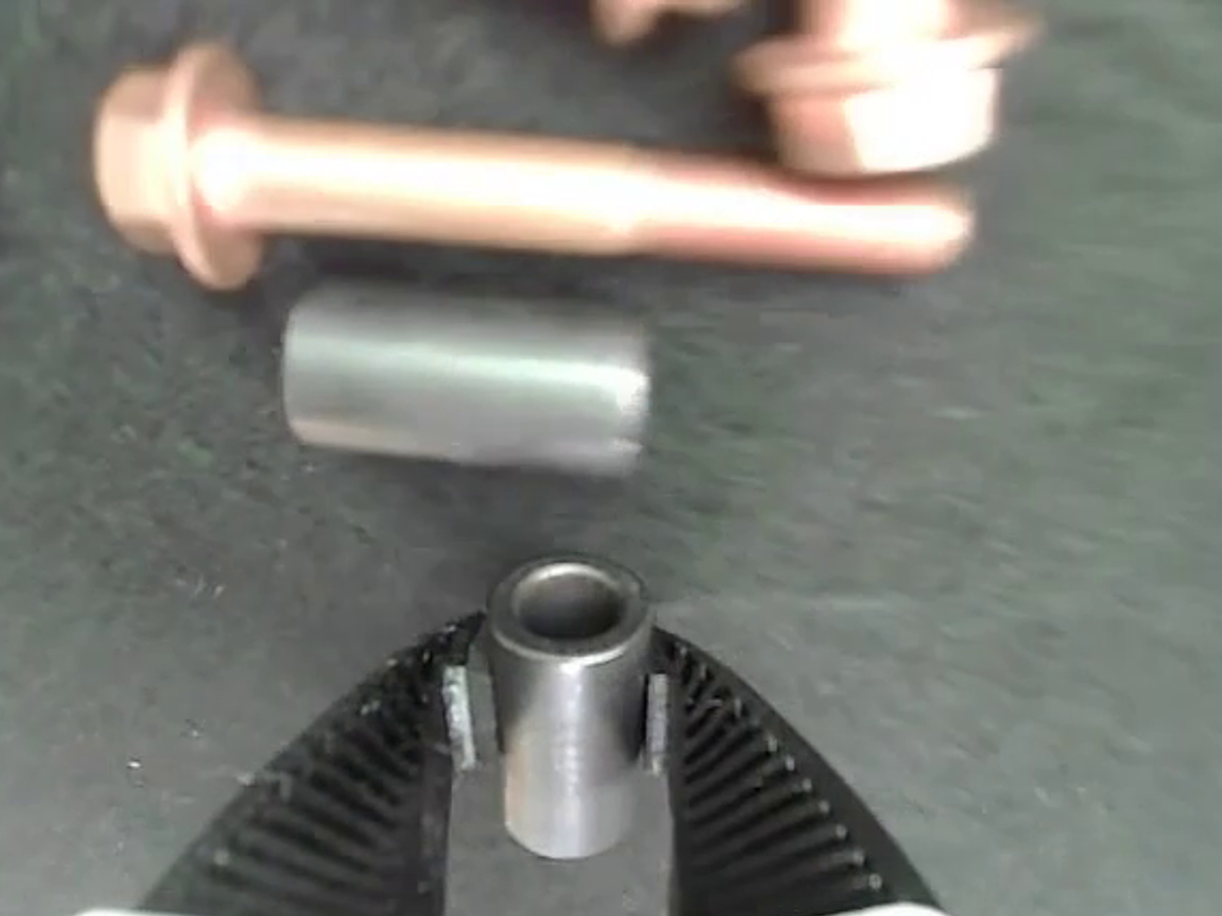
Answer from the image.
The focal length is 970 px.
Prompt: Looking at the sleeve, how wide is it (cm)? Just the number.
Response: 2.1

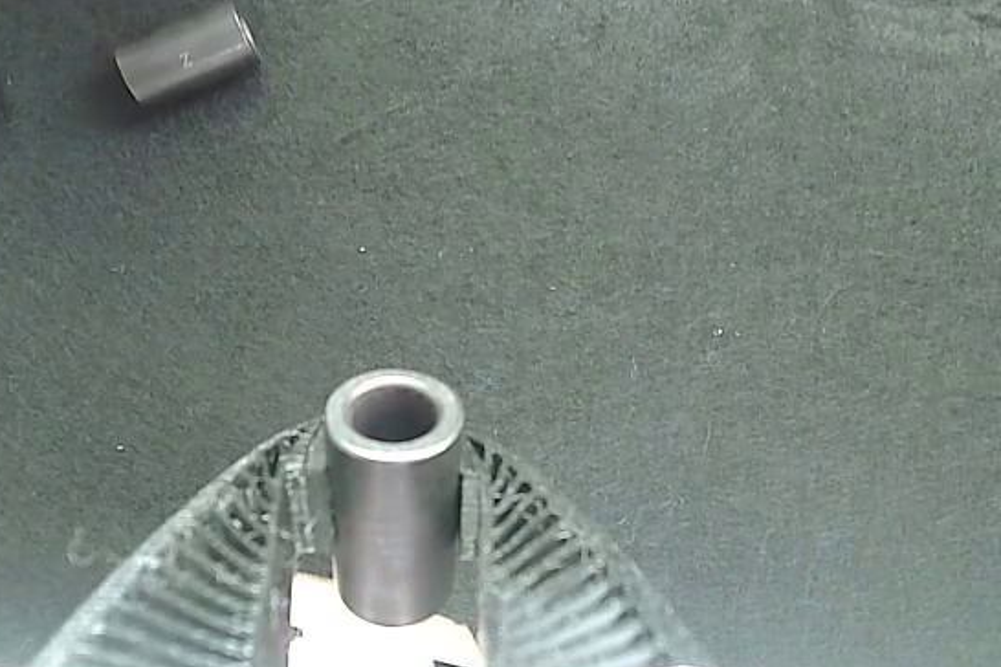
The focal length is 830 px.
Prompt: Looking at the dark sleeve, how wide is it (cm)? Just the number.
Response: 1.9

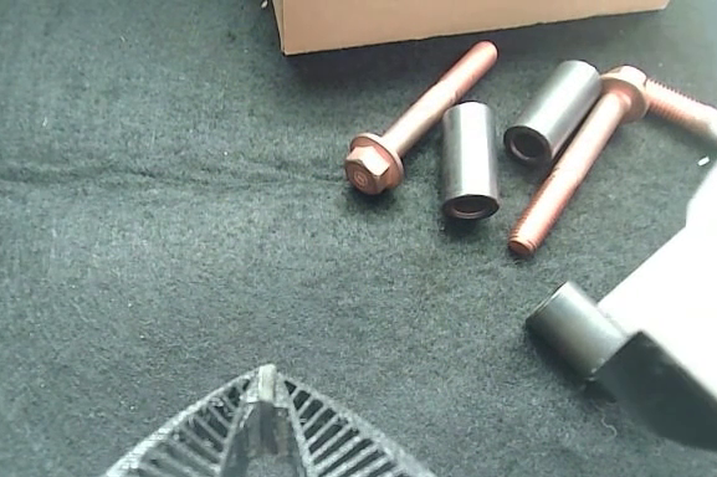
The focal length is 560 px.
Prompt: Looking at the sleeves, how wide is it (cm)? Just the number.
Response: 1.6

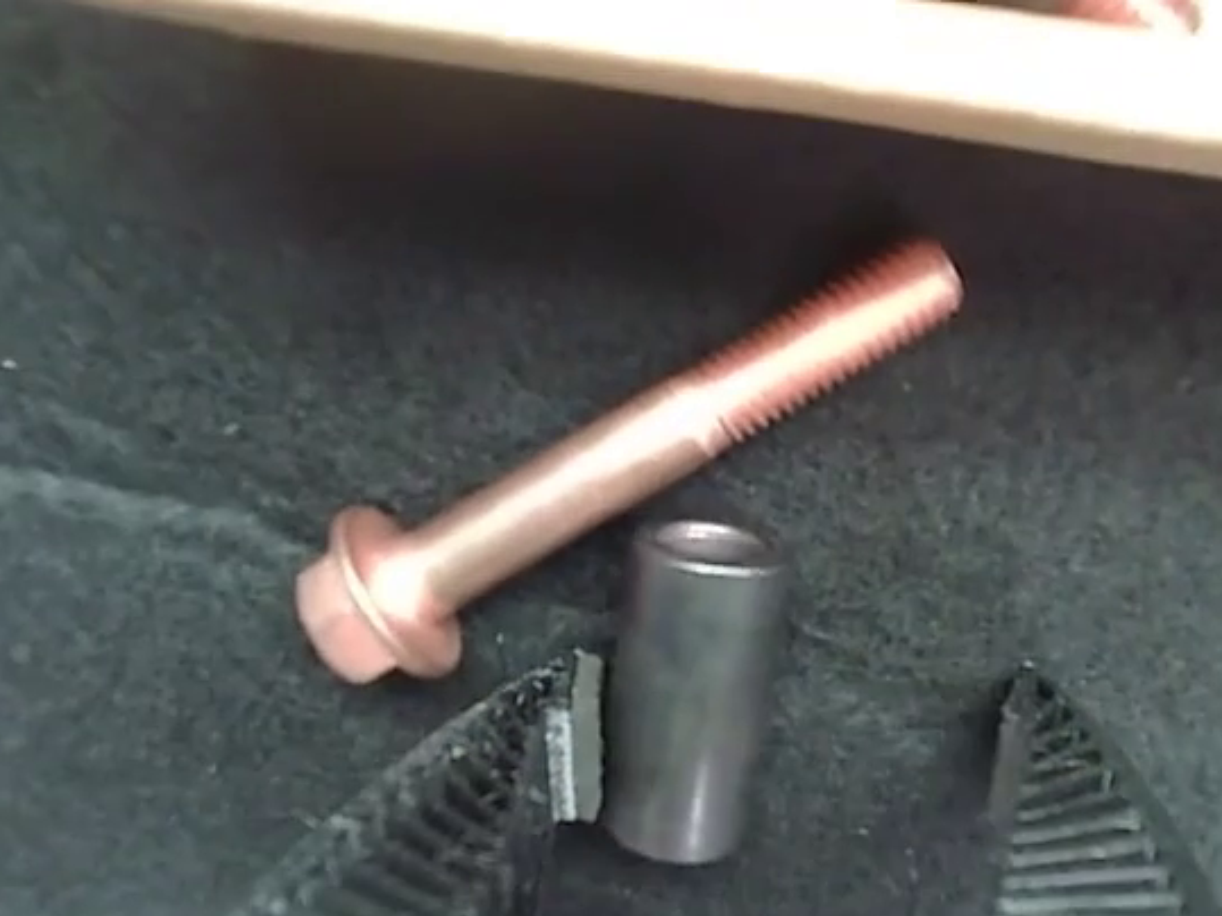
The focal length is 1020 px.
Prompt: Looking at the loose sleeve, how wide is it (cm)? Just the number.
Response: 2.1

